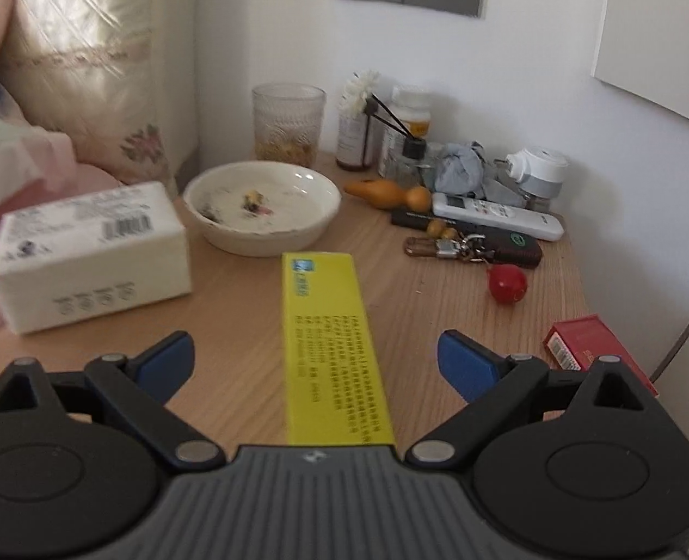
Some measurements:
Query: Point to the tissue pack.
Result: (x=92, y=255)
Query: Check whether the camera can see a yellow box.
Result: yes
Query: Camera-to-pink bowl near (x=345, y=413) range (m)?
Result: not in view
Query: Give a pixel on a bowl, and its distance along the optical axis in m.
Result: (x=264, y=206), 0.37 meters
